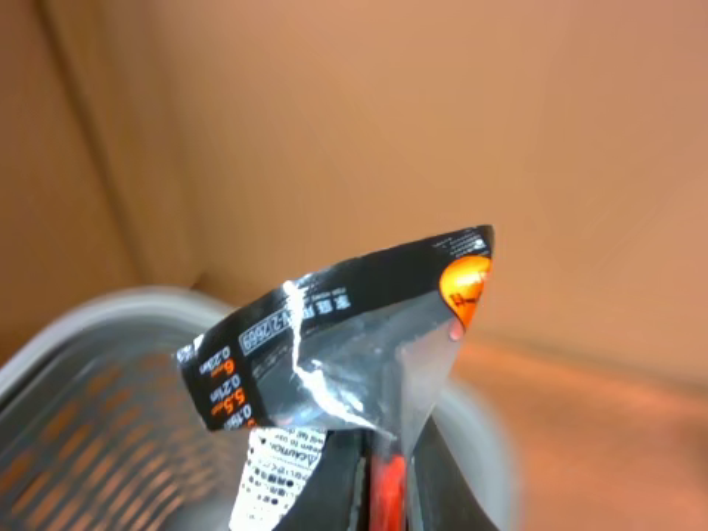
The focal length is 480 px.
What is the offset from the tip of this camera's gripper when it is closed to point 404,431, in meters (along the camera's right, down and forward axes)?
(0.003, -0.004, -0.008)

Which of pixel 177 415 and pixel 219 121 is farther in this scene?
pixel 219 121

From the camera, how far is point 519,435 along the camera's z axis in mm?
557

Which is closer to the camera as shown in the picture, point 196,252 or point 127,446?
point 127,446

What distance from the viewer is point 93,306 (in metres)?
0.317

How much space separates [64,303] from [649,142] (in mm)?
615

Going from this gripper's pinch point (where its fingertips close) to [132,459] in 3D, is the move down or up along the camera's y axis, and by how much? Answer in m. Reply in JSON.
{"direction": "down", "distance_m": 0.120}

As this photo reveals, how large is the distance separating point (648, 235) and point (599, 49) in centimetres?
22.1

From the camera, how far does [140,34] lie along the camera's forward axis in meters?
0.492

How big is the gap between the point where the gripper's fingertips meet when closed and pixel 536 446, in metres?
0.530

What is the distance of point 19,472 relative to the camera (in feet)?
0.972

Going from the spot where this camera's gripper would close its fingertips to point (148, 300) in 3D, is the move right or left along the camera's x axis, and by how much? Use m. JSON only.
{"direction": "left", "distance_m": 0.141}

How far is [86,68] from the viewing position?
0.465 meters

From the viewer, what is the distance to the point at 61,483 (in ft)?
1.084

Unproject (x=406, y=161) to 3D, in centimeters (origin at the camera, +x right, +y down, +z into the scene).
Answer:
(6.2, -12.1, 55.4)

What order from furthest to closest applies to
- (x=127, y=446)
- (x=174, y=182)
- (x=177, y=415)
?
1. (x=174, y=182)
2. (x=177, y=415)
3. (x=127, y=446)

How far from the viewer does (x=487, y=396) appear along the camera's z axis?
0.598 metres

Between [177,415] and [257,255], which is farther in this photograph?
[257,255]

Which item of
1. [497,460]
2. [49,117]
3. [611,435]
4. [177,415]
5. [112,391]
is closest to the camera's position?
[497,460]

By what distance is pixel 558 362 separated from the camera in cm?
63.3

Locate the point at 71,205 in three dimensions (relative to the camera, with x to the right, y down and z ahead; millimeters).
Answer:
(-276, -58, 488)

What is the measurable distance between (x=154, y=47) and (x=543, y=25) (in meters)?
0.391

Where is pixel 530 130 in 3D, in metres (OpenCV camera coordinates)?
(0.183, -0.140, 0.483)

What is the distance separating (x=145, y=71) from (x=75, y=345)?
1.104 ft

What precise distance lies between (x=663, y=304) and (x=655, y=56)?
31.3 cm

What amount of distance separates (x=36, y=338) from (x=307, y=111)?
0.360 metres

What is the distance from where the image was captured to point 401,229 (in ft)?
2.052
